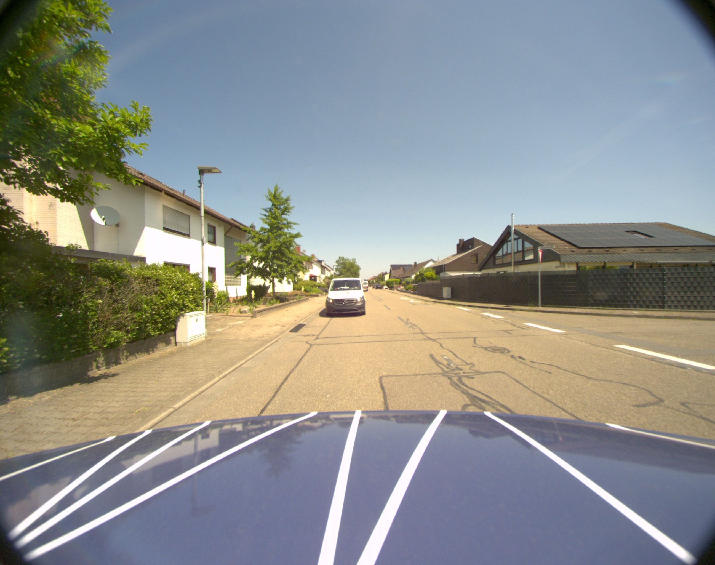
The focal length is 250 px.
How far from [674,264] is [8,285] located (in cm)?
2893

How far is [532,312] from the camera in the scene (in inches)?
485

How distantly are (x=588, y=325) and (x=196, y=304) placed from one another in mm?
12520

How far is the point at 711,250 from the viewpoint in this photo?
17815mm

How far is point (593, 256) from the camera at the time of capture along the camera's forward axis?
17.4 metres

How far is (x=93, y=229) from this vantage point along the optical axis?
36.5ft

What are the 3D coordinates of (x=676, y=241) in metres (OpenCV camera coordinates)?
(24.27, -3.32, 19.18)

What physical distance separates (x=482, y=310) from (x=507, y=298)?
2.20m

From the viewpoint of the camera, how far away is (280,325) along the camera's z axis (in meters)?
10.0

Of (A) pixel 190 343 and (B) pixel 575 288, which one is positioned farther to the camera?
(B) pixel 575 288

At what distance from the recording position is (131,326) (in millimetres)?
4973

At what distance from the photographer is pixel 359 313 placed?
1342cm

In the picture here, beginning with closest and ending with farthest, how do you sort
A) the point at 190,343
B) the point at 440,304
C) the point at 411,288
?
the point at 190,343, the point at 440,304, the point at 411,288

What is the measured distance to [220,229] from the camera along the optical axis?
17281mm

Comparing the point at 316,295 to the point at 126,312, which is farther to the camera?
the point at 316,295

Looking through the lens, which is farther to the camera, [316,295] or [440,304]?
[316,295]

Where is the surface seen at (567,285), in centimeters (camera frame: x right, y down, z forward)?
(1055, -1, 1268)

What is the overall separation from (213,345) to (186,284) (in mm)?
1805

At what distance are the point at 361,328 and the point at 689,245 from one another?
1035 inches

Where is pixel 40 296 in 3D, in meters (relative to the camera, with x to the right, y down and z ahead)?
(-4.45, 0.16, 3.52)

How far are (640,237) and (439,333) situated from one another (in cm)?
2371

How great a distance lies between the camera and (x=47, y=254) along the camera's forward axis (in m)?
5.61

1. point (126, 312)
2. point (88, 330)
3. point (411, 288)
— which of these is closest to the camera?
point (88, 330)
